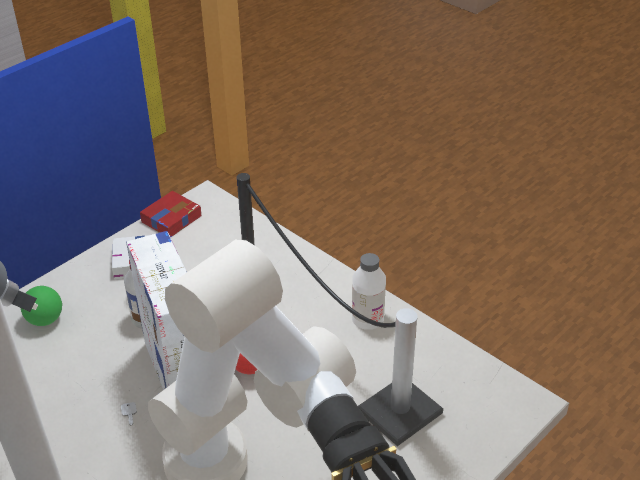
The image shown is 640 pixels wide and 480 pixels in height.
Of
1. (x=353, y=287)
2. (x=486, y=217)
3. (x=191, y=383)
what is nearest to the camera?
(x=191, y=383)

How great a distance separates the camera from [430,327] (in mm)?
1569

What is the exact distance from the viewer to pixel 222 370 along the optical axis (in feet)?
3.77

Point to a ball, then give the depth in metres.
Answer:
(45, 308), 1.540 metres

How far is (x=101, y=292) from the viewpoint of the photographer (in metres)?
1.64

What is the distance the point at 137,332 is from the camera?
5.141ft

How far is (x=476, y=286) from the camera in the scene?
2.52 meters

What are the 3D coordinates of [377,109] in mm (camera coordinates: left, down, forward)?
(-193, -437, 3183)

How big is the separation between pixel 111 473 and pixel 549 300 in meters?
1.45

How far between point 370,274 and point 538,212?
1376mm

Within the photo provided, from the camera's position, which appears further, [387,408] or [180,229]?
[180,229]

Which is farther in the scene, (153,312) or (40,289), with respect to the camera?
(40,289)

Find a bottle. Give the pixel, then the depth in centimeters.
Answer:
[368,291], 151.1 centimeters

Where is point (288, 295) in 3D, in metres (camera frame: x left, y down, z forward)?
(0.054, 0.095, 1.631)

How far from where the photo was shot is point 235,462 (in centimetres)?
132.4

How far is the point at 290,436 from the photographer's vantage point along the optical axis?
55.16 inches

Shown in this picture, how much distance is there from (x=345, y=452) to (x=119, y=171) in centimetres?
103.0

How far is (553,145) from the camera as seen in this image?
301.3 centimetres

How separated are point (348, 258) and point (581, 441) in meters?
0.81
